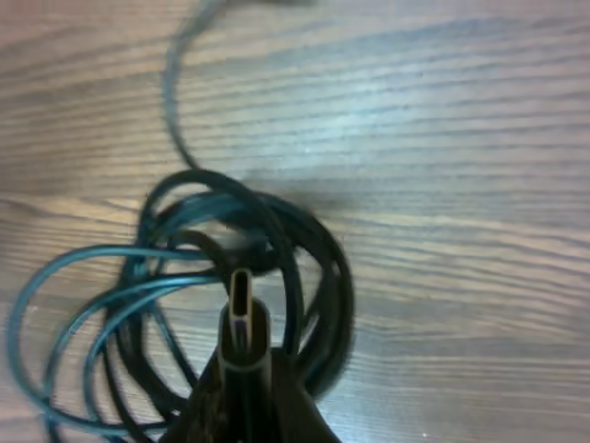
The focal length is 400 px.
Point to the coil, then give the depth in cm. Don't guess: give unknown if it isn't shown. -> x=161, y=307, 27.4 cm
Kindly provide the distance between the point at x=535, y=259 and the point at x=446, y=149. (in cm) Answer in a sentence. -> Measured in 3D, the distance from the point at x=535, y=259 to the point at x=446, y=149 is 8.6 cm.
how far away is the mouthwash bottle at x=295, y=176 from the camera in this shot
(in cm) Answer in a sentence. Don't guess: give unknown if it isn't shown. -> unknown
Depth check: which is nearer the camera, the point at x=262, y=241 or the point at x=248, y=401? Answer in a sentence. -> For the point at x=262, y=241 versus the point at x=248, y=401, closer to the camera is the point at x=248, y=401.
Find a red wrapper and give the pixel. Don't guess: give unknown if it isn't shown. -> unknown
